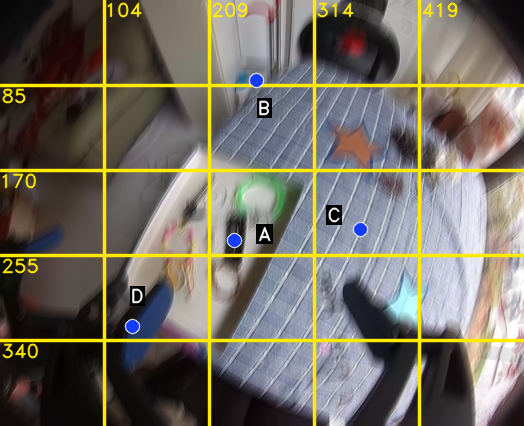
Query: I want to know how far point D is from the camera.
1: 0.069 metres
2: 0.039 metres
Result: 1
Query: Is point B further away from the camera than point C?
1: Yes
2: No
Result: 1
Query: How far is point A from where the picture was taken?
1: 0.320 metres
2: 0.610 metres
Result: 1
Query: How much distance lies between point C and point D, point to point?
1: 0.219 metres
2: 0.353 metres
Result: 2
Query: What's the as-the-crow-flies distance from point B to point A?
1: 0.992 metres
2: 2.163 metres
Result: 1
